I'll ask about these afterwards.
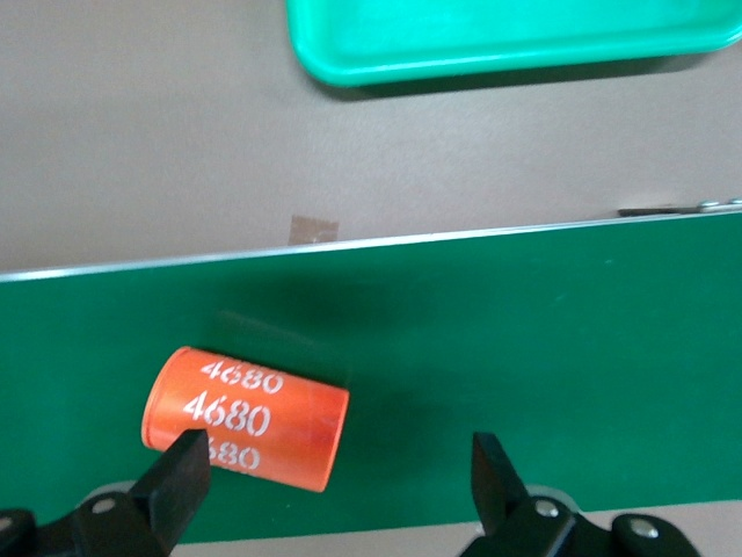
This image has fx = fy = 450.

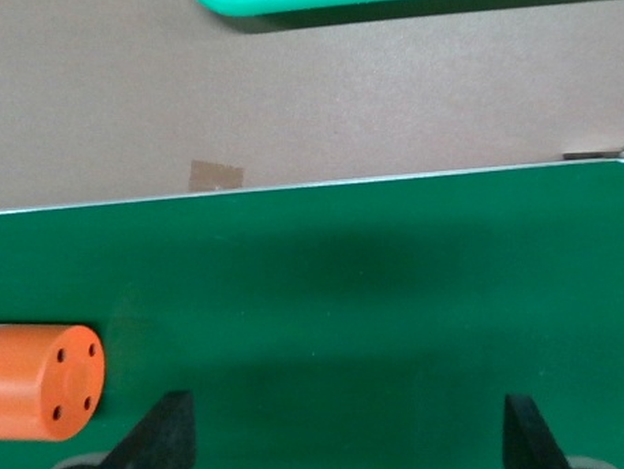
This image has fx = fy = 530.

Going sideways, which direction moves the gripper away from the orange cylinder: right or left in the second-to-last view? Right
